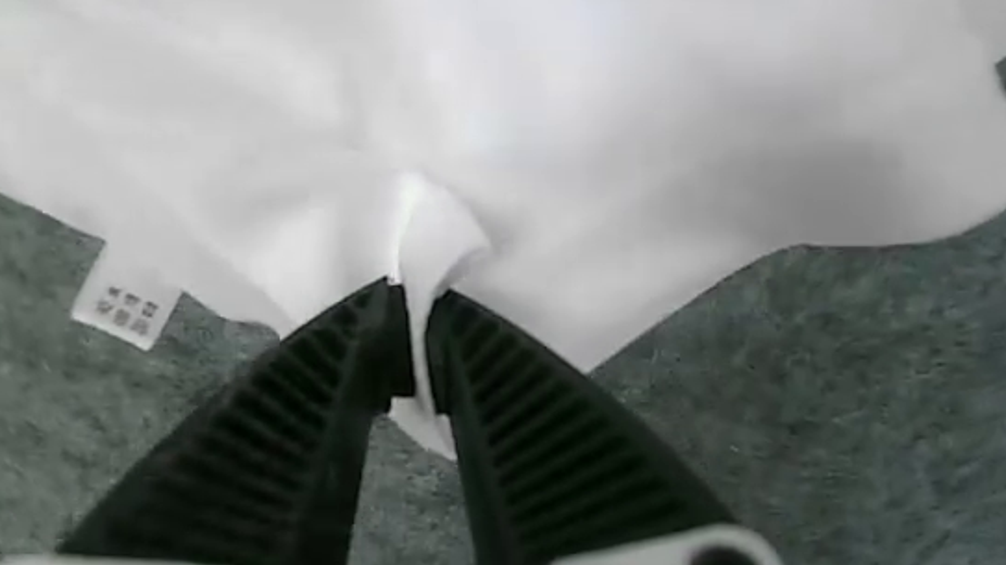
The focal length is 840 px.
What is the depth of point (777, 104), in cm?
14.4
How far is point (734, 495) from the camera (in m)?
0.211
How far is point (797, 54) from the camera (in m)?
0.139
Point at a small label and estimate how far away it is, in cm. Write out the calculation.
Location: (126, 306)
Edge pixels: (86, 277), (168, 319)
Size in the image = √((168 − 86)² + (319 − 277)²) = 92 px
True size ≈ 2.0 cm
Distance = focal length × true size ÷ size in the image = 840 × 2.0 ÷ 92 = 18.3 cm
